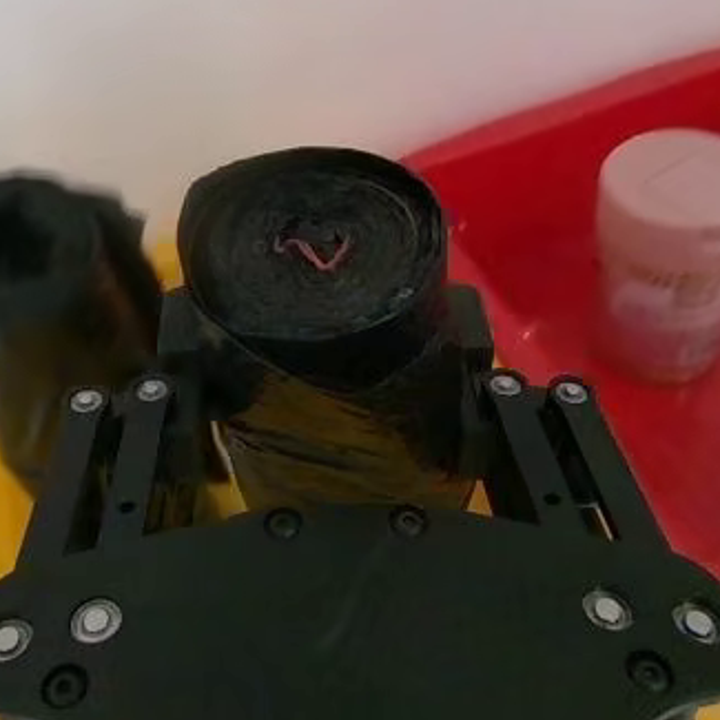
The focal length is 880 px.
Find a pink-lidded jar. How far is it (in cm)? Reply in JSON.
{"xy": [681, 189], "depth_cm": 28.6}
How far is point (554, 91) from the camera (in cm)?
36.7
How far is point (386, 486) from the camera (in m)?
0.161
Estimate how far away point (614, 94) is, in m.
0.356
